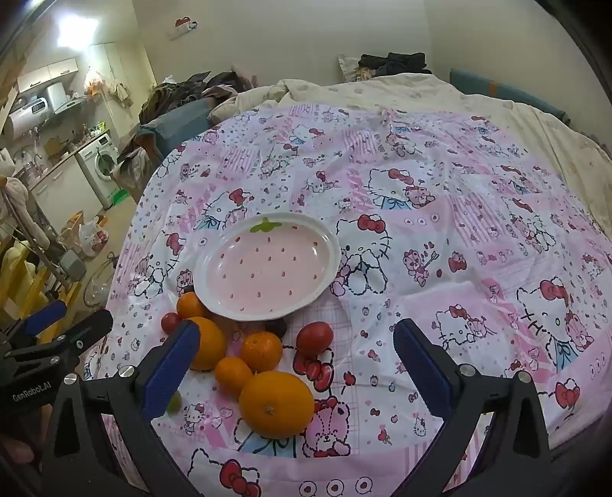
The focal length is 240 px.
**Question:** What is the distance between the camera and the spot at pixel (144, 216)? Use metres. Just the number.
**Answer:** 0.458

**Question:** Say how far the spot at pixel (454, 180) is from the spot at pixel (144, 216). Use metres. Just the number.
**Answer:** 0.645

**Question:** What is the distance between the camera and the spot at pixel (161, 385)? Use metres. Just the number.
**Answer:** 0.066

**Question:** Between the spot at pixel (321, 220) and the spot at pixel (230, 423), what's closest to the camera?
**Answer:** spot at pixel (230, 423)

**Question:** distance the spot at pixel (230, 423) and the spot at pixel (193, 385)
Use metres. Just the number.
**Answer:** 0.063

